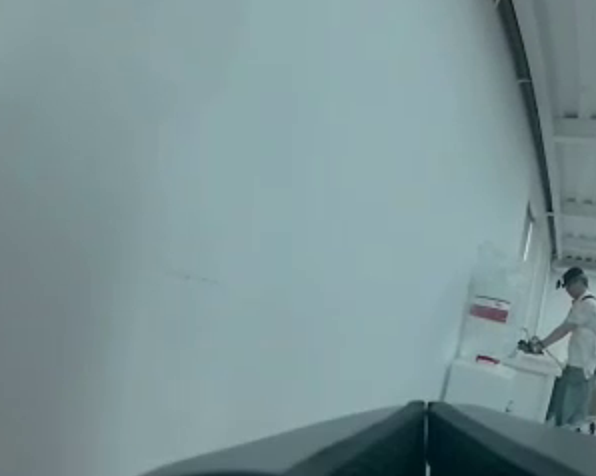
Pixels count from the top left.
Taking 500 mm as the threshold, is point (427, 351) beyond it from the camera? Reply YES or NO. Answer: YES
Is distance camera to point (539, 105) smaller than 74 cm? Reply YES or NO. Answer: NO
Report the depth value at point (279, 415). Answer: Approximately 61.2 cm
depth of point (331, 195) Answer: Approximately 66.3 cm
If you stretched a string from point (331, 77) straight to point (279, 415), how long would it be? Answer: Approximately 72.6 cm
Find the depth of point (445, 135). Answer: Approximately 97.5 cm
